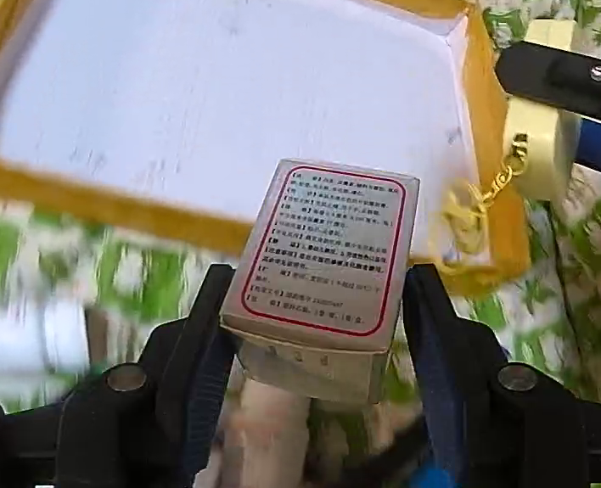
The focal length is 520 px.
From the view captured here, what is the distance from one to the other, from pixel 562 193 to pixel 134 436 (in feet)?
0.494

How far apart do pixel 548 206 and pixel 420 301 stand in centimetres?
27.0

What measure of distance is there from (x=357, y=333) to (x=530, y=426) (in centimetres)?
4.2

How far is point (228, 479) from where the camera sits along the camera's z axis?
0.194 meters

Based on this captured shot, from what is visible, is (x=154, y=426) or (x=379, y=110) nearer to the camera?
(x=154, y=426)

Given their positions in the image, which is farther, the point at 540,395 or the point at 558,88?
the point at 558,88

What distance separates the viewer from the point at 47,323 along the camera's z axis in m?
0.195

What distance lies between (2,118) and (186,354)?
0.739ft

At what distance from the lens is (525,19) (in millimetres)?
356

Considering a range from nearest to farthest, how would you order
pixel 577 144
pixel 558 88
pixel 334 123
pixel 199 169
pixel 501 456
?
pixel 501 456 → pixel 558 88 → pixel 577 144 → pixel 199 169 → pixel 334 123

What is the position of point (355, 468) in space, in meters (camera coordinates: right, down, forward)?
(0.024, 0.107, 0.232)

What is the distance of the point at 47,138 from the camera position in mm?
251

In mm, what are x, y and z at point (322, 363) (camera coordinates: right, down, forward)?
(4, 25, 107)

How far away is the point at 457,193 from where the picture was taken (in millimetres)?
322

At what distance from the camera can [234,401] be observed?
229mm

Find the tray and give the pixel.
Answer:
(482, 62)

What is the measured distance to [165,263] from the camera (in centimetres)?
25.0

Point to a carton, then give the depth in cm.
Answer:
(326, 266), 11.5 cm

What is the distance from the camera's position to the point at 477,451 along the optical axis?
70mm
